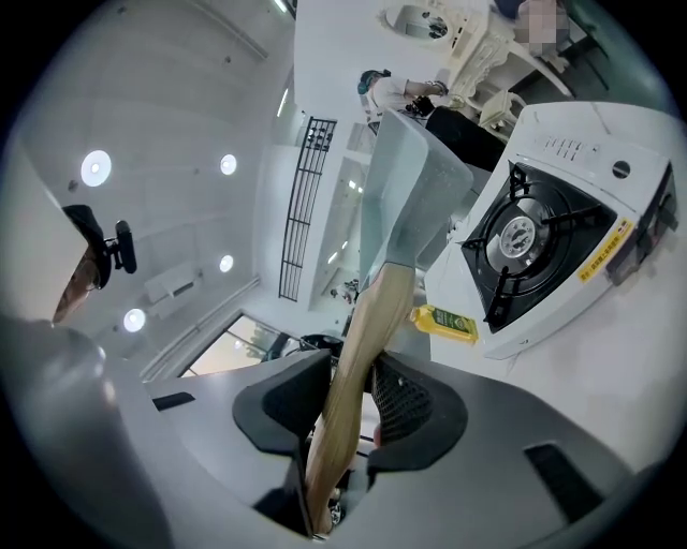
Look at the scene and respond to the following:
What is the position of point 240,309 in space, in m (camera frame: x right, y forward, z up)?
(-3.655, 4.825, -1.251)

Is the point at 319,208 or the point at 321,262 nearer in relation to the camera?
the point at 319,208

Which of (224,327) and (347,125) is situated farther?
(224,327)

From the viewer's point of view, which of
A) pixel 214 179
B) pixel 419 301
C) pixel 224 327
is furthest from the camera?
pixel 224 327

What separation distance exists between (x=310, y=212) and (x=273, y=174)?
1725 millimetres

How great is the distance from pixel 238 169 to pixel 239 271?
3421 mm

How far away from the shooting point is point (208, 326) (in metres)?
3.734

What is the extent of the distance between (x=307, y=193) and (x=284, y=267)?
2580mm

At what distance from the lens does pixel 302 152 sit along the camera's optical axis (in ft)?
12.446

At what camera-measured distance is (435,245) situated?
8.116 ft

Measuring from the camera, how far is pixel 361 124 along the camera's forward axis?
3.444 metres

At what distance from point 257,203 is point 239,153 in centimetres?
161.0

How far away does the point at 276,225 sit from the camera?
481.5 cm

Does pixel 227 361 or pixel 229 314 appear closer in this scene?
pixel 227 361

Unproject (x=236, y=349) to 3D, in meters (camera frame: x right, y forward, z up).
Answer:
(-3.318, 3.966, -2.268)

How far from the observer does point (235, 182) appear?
381.1 cm

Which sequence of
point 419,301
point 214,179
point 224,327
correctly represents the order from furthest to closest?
point 224,327, point 214,179, point 419,301

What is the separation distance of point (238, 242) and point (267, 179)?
2274 millimetres

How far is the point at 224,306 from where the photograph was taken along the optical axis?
443.5cm

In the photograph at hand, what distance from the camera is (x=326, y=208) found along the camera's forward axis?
4.275 m

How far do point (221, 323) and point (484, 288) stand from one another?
18.780 ft

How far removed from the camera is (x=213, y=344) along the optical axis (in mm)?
3703

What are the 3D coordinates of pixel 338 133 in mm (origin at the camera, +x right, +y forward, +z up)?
(-266, 3414, 3590)
